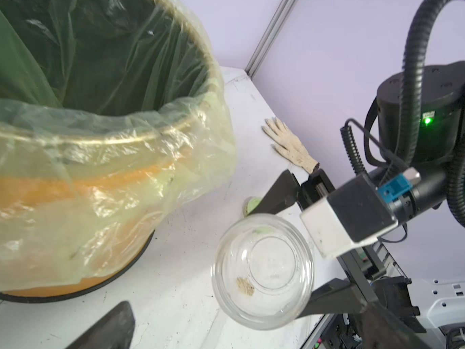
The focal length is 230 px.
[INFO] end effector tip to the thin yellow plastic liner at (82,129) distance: 116 millimetres
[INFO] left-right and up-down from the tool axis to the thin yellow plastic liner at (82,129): left 85 millimetres and up 60 millimetres
